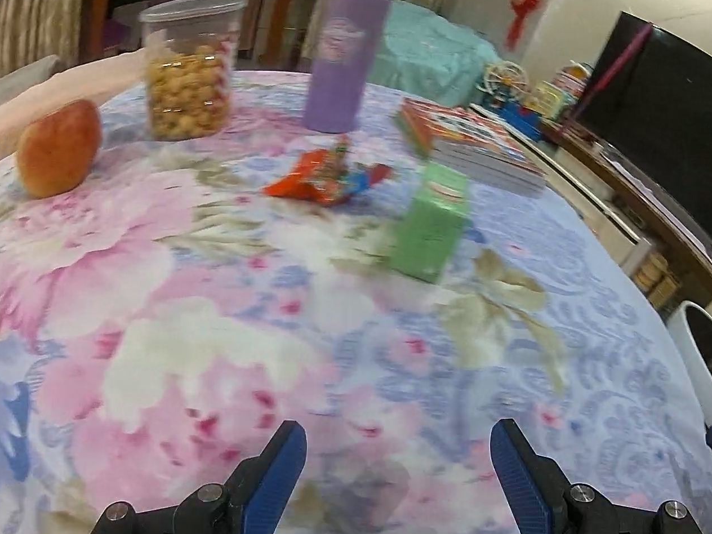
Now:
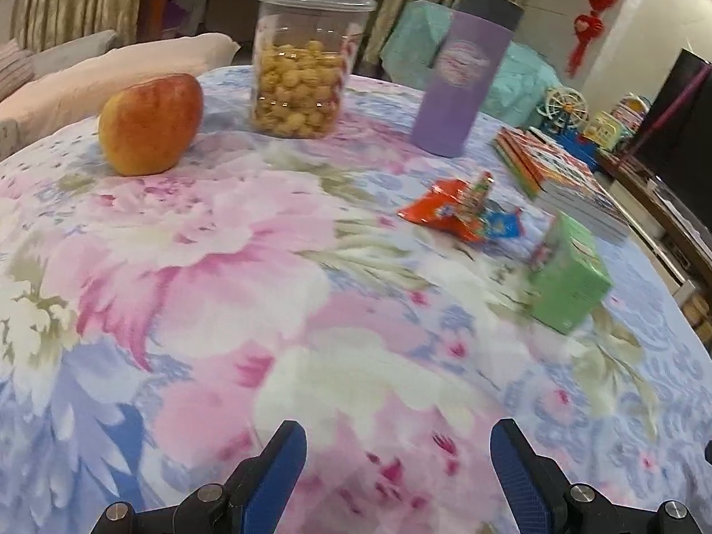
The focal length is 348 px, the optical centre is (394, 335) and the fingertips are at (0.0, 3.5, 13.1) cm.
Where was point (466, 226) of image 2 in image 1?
[321, 190]
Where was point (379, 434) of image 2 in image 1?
[202, 391]
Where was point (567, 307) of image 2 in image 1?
[422, 251]
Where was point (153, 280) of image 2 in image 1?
[46, 281]
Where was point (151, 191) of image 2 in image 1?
[57, 208]
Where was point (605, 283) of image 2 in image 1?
[461, 218]
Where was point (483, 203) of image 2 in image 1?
[343, 165]
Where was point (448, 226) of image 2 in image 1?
[306, 193]
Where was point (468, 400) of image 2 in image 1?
[295, 354]
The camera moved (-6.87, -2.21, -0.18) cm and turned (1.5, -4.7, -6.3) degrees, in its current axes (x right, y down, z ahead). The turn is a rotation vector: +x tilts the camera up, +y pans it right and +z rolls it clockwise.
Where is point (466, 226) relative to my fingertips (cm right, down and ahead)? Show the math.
In image 1: (321, 190)
Lens distortion: too large to triangulate
Depth by eye: about 22.1 cm
Right of the camera: about 4.8 cm
Down from the camera: about -7.3 cm
From the fingertips = (right, down, depth) - fingertips = (4.8, -7.3, 22.1) - (0.0, 3.5, 13.1) = (4.8, -10.8, 9.0) cm
Between the fingers? no
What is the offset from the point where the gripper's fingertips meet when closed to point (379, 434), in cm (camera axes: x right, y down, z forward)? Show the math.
In image 1: (202, 391)
Lens distortion: too large to triangulate
Depth by eye: about 13.9 cm
Right of the camera = (x - centre x) * depth / focal length = (379 - 394) * 13.9 / 348 = -0.6 cm
Down from the camera = (y - centre y) * depth / focal length = (434 - 335) * 13.9 / 348 = 4.0 cm
From the fingertips = (right, down, depth) - fingertips = (-0.6, 4.0, 13.9) - (0.0, 3.5, 13.1) = (-0.6, 0.5, 0.8) cm
Between the fingers? maybe
